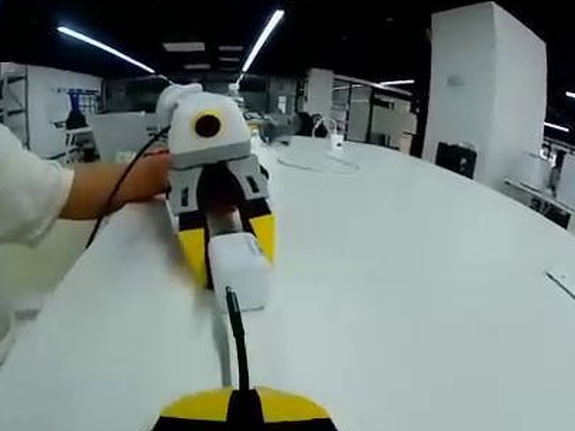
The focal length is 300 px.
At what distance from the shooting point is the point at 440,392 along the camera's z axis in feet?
0.43

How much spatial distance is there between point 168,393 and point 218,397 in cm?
4.5

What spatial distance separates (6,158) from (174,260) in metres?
0.28

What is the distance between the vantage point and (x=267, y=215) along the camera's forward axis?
24.2 cm

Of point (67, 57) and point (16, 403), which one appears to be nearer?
point (16, 403)

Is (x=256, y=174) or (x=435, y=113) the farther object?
(x=435, y=113)

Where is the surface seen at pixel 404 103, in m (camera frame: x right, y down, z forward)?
(2.513, -2.400, 5.674)

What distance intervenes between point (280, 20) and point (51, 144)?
484.2 cm

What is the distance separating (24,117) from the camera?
11.691 ft

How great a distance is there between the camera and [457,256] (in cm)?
32.0

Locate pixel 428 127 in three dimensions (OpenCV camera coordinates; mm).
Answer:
(1681, -1070, 3149)

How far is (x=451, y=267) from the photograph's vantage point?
0.29 meters

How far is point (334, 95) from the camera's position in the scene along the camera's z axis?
6064 mm

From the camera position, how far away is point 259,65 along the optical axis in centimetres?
589.7

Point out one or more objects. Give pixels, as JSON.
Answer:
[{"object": "black cable", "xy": [239, 339]}]

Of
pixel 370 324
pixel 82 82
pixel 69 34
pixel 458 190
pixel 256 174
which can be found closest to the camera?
pixel 370 324

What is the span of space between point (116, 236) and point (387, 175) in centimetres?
70.0

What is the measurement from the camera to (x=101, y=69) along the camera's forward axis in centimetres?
523.3
